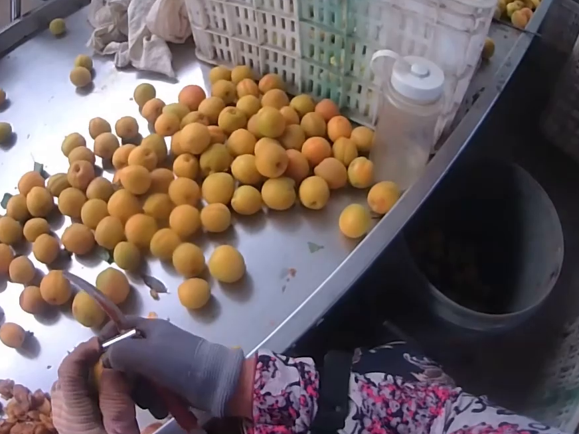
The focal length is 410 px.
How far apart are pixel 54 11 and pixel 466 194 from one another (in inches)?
41.39

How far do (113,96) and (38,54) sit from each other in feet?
1.025

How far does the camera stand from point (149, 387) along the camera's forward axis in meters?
0.301

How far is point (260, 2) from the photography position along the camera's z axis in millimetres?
562

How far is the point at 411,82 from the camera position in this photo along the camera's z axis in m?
0.436

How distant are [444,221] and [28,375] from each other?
0.758 meters

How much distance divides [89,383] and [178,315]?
0.709 feet

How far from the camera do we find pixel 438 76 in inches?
17.22

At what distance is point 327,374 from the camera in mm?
309

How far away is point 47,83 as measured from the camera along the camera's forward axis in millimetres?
725

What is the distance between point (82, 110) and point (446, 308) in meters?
0.704

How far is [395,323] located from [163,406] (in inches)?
18.95

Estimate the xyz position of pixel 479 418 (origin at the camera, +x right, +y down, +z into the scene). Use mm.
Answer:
(150, 156, 261)

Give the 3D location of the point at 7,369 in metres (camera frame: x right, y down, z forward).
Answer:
(-0.367, 0.221, 0.425)

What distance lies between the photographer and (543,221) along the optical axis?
1.953 ft

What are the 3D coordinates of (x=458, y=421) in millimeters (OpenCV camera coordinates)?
(135, 160, 269)

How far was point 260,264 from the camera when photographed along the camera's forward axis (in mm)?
528

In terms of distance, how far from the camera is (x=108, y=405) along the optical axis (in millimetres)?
259
